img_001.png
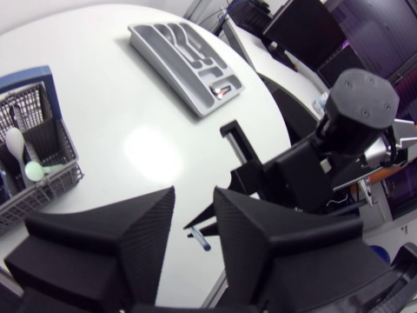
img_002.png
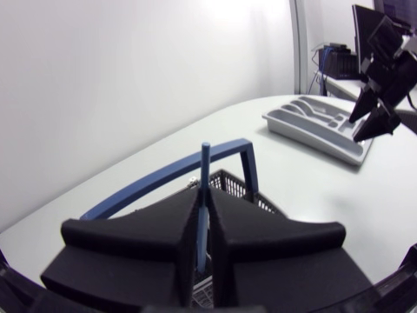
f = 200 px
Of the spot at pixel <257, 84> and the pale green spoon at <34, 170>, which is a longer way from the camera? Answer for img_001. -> spot at pixel <257, 84>
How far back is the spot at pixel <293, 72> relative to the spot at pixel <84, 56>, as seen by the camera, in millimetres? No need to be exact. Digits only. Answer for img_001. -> 901
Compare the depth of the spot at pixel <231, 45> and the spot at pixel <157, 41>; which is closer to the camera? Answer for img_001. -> spot at pixel <157, 41>
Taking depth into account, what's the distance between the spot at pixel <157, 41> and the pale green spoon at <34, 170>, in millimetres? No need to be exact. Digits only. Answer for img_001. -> 525
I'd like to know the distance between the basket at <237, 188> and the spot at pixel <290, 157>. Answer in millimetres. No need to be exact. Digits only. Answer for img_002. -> 270
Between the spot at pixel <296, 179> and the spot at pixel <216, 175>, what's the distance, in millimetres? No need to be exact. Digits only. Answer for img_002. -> 231
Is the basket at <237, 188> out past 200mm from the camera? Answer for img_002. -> Yes.
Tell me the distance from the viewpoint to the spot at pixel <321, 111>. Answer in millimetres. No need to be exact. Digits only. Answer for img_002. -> 694
